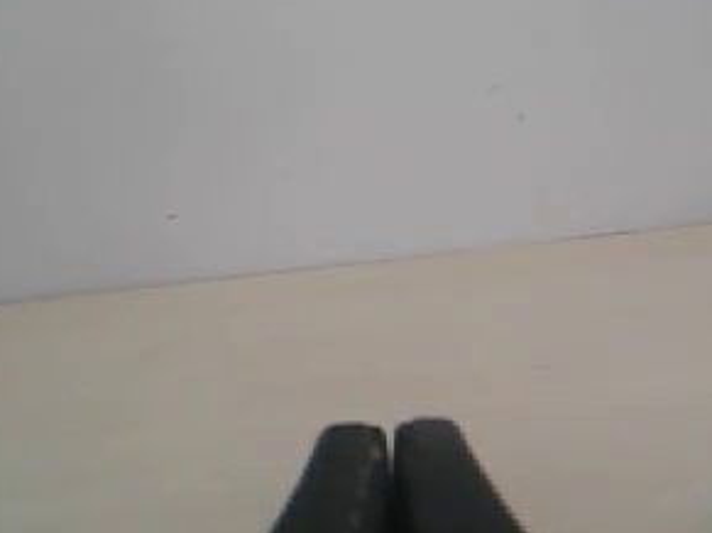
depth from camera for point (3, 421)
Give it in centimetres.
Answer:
about 60.4 cm
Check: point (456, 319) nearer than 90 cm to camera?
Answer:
yes
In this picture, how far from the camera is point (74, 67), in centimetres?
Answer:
about 65.4 cm
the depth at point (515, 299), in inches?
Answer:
about 25.9 in
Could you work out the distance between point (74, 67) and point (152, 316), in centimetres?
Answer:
about 14.7 cm
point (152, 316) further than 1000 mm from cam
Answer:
no
